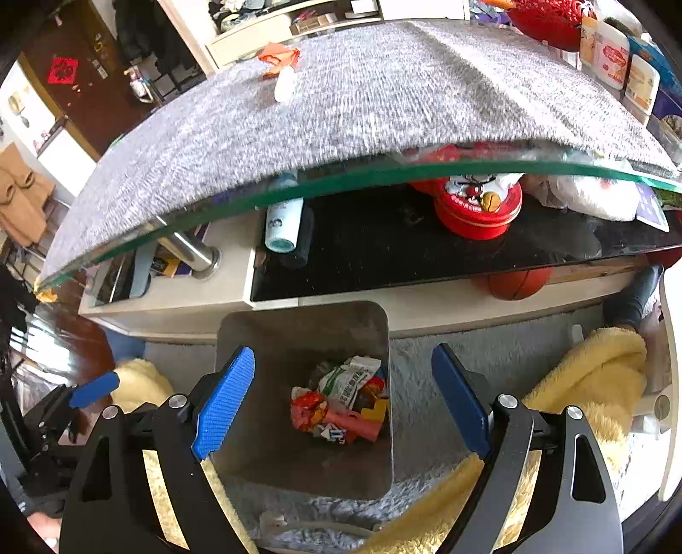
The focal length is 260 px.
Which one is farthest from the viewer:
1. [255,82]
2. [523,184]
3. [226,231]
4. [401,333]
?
[401,333]

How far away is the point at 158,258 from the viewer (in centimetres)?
36.8

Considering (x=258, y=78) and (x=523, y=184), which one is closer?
(x=258, y=78)

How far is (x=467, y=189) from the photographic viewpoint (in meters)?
0.25

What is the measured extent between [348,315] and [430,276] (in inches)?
3.83

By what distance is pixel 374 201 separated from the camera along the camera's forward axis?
331 millimetres

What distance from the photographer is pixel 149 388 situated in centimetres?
44.5

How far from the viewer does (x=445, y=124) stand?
11.5 cm

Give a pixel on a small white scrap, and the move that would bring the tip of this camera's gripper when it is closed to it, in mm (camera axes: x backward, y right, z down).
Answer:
(284, 85), offset (-49, -49, -205)

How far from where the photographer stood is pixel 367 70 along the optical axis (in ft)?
0.57

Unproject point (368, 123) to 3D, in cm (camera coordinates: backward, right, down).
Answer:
(-12.9, 1.6, -8.8)

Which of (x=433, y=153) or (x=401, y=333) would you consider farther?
(x=401, y=333)

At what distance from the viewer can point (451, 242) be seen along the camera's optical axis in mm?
279

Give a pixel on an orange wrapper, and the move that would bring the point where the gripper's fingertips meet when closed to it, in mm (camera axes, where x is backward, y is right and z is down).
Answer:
(279, 58), offset (-75, -67, -279)

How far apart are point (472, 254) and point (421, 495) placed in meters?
0.40

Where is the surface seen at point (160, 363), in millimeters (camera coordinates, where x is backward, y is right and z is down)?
(-557, -483, 224)

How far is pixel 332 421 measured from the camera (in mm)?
380

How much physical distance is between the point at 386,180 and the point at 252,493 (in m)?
0.57

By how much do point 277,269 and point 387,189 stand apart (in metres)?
0.18
